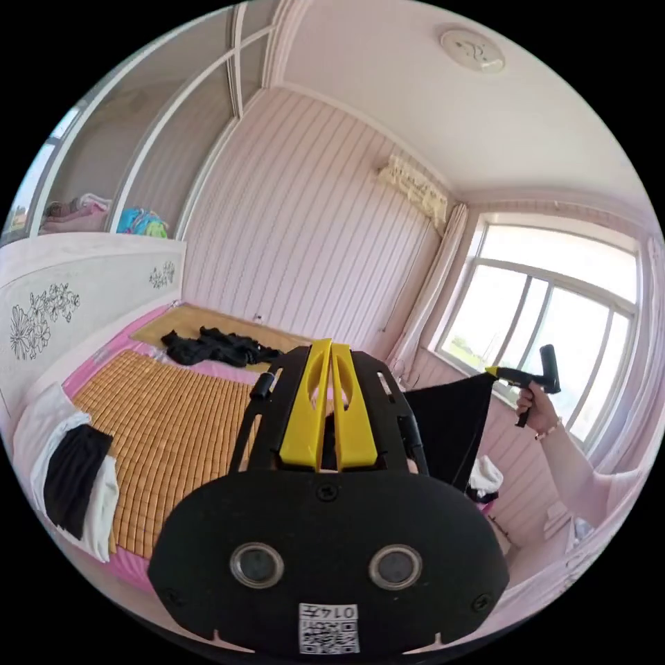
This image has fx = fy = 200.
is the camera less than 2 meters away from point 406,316 no
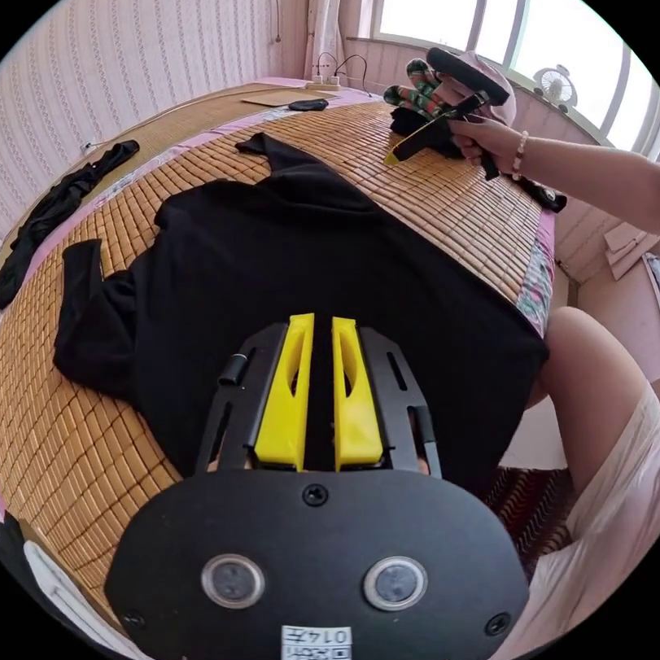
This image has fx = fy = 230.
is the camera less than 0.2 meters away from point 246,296 no
